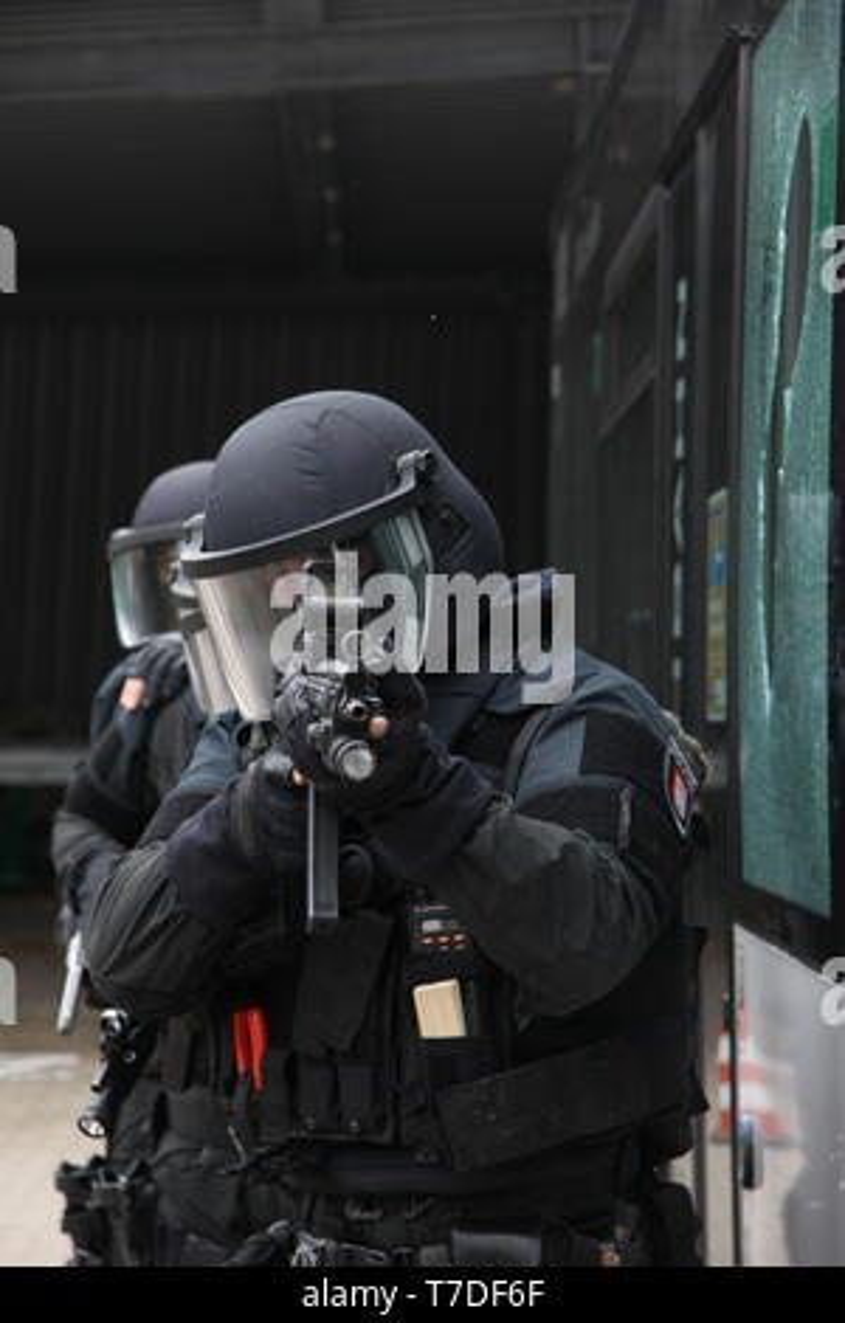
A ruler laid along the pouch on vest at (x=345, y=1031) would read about 0.2 m.
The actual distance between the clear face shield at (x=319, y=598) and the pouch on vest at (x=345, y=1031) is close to 0.5 m.
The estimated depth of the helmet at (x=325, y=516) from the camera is 2.3 m.
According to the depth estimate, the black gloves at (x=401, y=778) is 2.1 m from the camera.
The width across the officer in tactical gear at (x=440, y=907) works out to 0.6 m.
